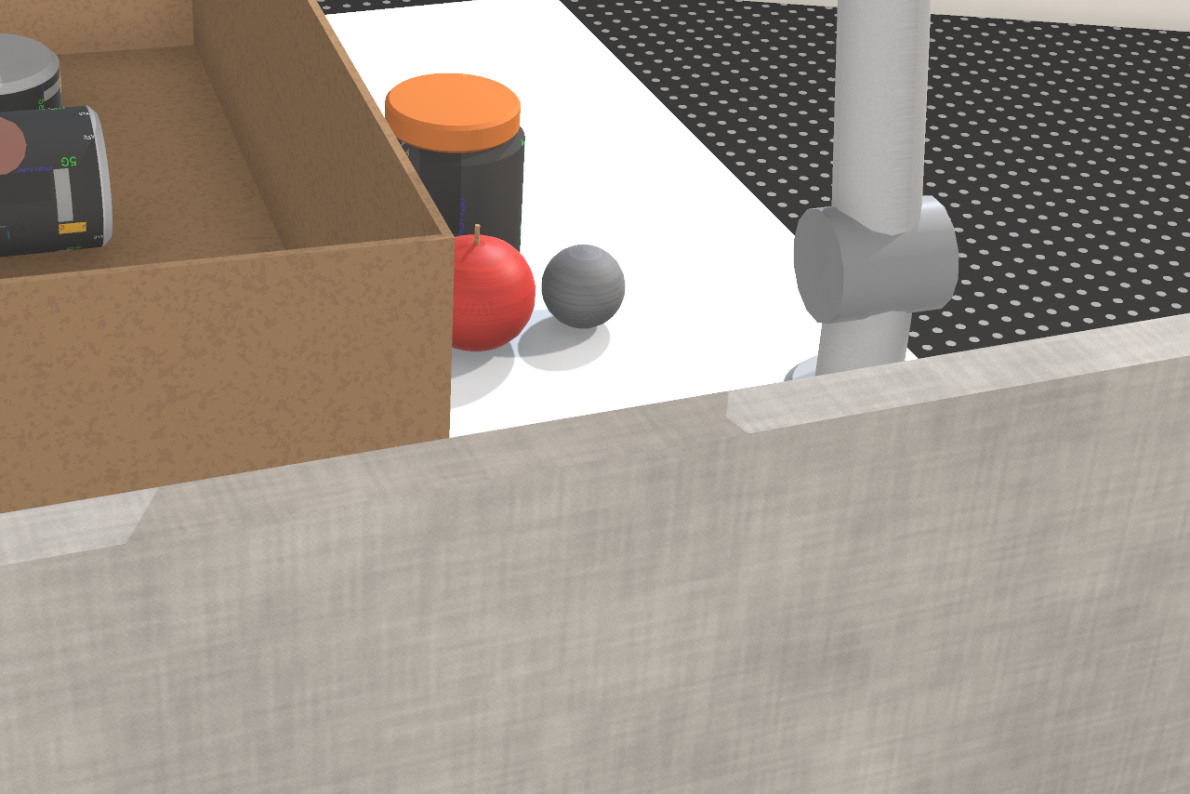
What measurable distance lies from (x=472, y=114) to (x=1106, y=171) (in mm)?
2511

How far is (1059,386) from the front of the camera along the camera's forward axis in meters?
0.581

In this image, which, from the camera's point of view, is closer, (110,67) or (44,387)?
(44,387)

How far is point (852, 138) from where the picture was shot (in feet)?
3.146

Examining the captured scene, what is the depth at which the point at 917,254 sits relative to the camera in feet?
3.189

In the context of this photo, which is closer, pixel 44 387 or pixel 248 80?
pixel 44 387

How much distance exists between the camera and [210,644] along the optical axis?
517 millimetres

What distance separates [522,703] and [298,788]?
60 millimetres

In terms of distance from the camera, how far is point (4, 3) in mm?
1350

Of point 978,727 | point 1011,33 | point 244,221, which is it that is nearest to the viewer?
point 978,727

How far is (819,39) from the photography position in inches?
151.79

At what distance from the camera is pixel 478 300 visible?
1.068 m

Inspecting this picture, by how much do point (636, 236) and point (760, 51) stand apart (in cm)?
263.7

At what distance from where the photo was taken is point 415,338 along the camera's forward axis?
859mm

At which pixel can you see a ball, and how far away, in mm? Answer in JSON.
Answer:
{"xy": [583, 286], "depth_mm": 1101}

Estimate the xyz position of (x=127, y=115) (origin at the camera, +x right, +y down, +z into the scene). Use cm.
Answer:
(-27.7, -16.7, 130.8)

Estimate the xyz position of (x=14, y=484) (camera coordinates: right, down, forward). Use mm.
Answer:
(-220, 33, 835)
